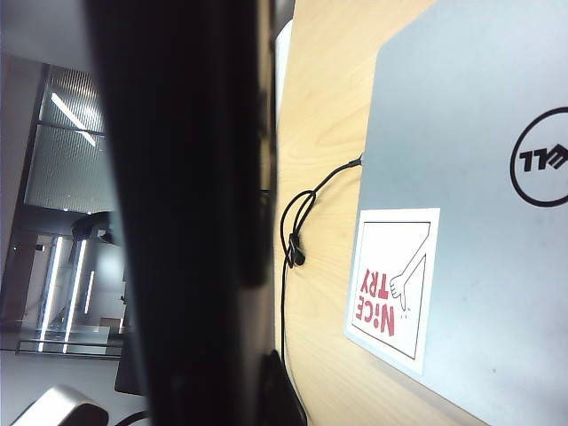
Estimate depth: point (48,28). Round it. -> 386 centimetres.
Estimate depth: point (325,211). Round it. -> 43 centimetres.
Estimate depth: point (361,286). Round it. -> 29 centimetres.
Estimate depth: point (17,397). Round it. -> 326 centimetres.
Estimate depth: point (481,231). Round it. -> 19 centimetres.
